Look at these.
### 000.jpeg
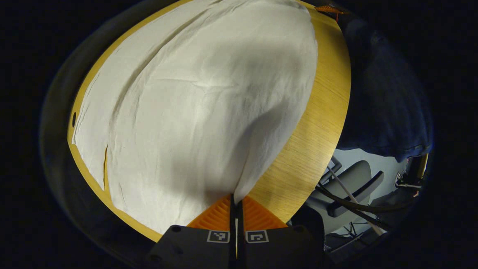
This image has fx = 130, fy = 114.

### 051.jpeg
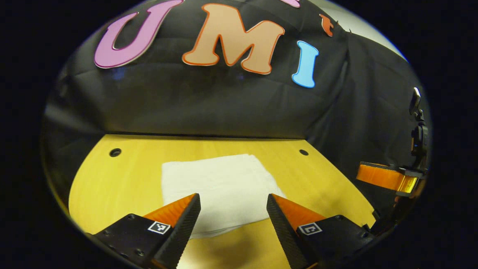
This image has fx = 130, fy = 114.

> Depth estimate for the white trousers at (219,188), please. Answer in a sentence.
The white trousers at (219,188) lie at roughly 32.2 centimetres from the camera.
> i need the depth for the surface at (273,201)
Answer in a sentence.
Relative to the camera, the surface at (273,201) sits at a depth of 12.4 centimetres.
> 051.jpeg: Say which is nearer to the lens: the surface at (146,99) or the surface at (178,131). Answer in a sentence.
The nearer to the camera, of the surface at (146,99) and the surface at (178,131), is the surface at (146,99).
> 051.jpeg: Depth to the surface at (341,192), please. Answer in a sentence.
The distance between the camera and the surface at (341,192) comes out to 37.5 centimetres.
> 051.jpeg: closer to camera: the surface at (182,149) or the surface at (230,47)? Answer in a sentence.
Between the surface at (182,149) and the surface at (230,47), the one that comes first in depth is the surface at (230,47).
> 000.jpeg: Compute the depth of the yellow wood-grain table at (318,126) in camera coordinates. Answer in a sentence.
The range from the camera to the yellow wood-grain table at (318,126) is 11.8 centimetres.
